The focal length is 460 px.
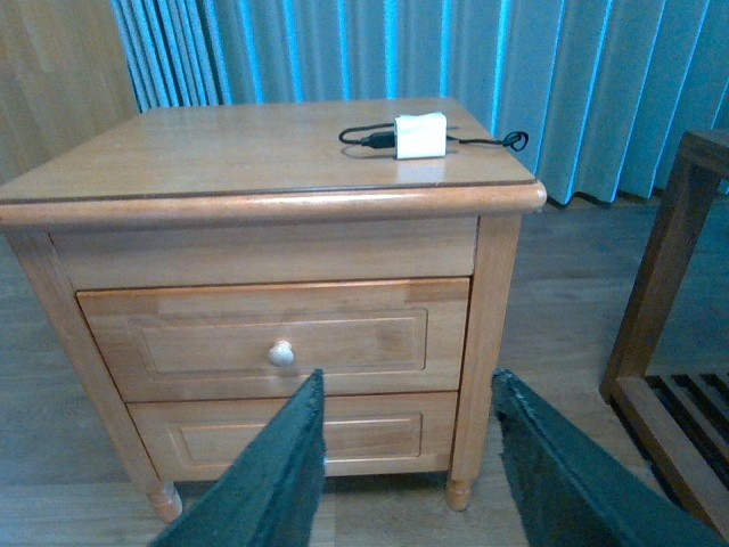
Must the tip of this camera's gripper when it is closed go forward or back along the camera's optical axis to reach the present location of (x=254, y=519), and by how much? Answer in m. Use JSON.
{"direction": "back", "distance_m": 0.041}

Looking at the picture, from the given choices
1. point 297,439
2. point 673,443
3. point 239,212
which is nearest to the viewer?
point 297,439

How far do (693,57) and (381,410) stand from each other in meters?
1.406

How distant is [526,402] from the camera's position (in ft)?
0.279

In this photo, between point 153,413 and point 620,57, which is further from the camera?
point 620,57

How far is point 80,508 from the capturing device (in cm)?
66.3

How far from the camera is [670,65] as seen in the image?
50.08 inches

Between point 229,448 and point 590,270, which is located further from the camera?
point 590,270

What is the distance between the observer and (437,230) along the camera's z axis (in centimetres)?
39.5

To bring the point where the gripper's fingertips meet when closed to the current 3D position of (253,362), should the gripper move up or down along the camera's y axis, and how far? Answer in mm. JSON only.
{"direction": "down", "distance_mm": 65}

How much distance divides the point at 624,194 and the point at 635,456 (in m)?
1.089

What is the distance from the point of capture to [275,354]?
44.9 cm

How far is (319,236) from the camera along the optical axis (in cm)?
39.5

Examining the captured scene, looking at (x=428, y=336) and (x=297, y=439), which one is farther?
(x=428, y=336)

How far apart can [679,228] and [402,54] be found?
3.149 ft

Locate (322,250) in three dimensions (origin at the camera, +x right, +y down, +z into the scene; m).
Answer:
(-0.037, -0.026, 0.403)

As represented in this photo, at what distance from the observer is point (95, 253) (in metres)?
0.403

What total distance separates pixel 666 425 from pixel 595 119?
105.3 centimetres

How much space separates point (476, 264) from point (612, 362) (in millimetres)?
510

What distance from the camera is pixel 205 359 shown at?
1.536 feet

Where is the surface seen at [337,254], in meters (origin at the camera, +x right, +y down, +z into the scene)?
(-0.024, -0.022, 0.405)

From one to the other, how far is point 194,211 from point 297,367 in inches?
7.65

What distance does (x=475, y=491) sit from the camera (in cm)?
66.0

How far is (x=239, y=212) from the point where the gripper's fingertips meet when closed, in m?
0.304

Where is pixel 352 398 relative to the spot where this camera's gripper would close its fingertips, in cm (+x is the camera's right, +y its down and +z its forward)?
(-2.2, 11.0, 40.3)

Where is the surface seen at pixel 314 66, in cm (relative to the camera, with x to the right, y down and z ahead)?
(-14.8, -62.4, 132.7)

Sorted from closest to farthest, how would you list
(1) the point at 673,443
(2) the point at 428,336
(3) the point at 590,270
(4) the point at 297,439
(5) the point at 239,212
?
(4) the point at 297,439, (5) the point at 239,212, (2) the point at 428,336, (1) the point at 673,443, (3) the point at 590,270
